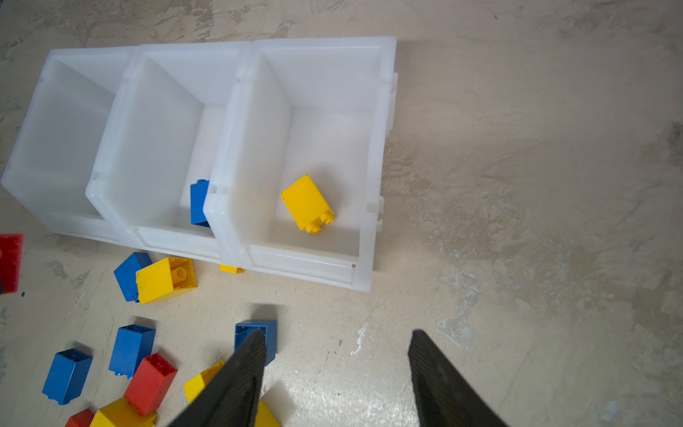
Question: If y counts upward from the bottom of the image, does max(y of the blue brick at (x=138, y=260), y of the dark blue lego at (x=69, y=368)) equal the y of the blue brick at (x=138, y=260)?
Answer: yes

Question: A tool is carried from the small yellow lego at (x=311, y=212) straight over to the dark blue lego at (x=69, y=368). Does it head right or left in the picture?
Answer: left

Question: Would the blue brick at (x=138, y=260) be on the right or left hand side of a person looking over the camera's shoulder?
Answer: left

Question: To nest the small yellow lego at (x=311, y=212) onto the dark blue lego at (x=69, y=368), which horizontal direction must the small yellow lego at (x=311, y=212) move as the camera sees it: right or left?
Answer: left

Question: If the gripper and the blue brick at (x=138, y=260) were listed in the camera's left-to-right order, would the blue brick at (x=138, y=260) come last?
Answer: no

